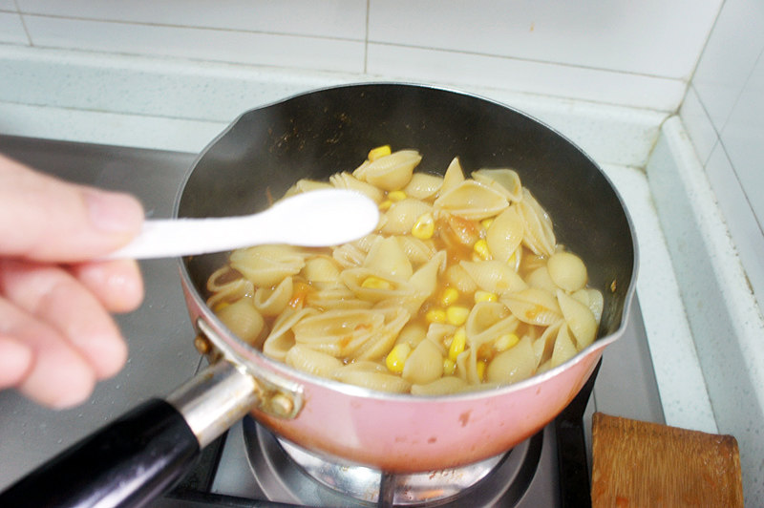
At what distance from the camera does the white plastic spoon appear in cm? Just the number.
23.2

